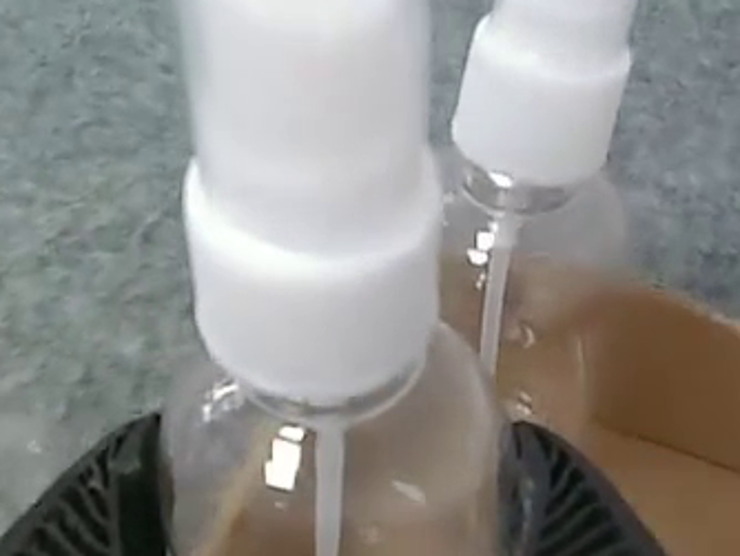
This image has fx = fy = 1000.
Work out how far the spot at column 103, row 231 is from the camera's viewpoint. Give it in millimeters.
Approximately 289 mm
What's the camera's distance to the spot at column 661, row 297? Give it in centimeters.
Approximately 20.6 cm
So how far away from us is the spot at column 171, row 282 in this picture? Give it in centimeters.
Approximately 27.8 cm
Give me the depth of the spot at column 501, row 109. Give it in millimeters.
Approximately 142 mm
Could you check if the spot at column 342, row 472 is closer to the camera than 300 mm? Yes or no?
Yes
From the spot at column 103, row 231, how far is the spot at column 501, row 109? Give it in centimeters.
Approximately 17.6 cm
